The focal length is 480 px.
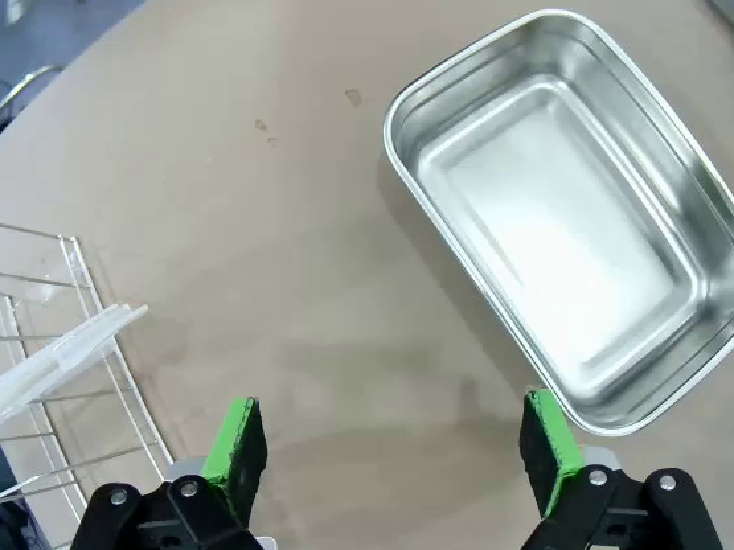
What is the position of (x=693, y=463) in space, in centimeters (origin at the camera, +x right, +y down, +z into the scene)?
(18.5, 10.8, 21.3)

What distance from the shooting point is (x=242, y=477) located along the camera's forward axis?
112mm

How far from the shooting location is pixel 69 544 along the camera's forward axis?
0.877 ft

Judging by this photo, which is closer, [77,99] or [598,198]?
[598,198]

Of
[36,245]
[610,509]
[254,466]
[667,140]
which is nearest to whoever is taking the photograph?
[610,509]

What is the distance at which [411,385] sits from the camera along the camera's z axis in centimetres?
24.5

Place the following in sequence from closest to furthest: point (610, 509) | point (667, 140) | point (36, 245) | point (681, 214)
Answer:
1. point (610, 509)
2. point (667, 140)
3. point (681, 214)
4. point (36, 245)

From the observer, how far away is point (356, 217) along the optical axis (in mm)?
260

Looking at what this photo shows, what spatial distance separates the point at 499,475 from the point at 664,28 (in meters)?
0.295

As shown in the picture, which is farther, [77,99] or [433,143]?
[77,99]

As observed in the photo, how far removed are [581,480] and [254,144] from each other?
0.249 meters

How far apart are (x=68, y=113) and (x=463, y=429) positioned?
357mm

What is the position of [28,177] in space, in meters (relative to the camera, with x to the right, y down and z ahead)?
(-0.269, -0.076, 0.309)

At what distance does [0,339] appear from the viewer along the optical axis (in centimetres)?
28.9

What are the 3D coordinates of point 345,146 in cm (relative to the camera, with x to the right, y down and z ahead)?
(-1.2, -7.3, 26.5)

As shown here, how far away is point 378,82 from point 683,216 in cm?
18.9

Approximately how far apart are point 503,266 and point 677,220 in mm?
104

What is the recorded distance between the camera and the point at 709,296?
21.5cm

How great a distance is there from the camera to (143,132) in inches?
11.45

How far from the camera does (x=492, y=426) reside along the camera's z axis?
236 millimetres

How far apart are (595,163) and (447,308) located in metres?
0.116

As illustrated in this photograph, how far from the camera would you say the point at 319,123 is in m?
0.269

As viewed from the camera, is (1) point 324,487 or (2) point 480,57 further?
(1) point 324,487
